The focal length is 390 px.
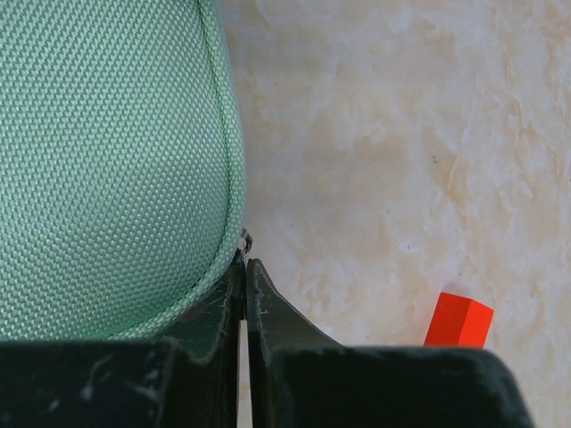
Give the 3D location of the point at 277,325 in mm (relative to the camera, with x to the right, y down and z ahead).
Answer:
(-2, 25, 86)

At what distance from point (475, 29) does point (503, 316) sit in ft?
0.729

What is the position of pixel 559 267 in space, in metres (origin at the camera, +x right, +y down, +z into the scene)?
(0.237, 0.047, 0.349)

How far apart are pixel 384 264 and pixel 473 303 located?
0.065 metres

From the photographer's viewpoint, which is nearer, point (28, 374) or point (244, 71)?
point (28, 374)

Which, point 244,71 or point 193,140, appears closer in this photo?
point 193,140

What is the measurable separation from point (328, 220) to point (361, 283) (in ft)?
0.158

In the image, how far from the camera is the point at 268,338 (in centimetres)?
7.7

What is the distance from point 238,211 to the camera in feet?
0.402

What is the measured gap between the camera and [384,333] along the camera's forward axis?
0.262 m

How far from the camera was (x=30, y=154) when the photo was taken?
0.098 m

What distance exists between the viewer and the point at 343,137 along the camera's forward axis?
244 mm

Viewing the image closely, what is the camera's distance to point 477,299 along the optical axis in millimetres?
302

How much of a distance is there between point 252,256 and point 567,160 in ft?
0.998

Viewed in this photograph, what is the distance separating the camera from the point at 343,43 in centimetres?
24.3

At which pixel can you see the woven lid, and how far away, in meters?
(46, 152), 0.099 meters

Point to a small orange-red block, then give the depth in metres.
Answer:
(459, 321), 0.264 metres

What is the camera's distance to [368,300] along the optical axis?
10.04 inches

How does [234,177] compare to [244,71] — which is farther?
[244,71]
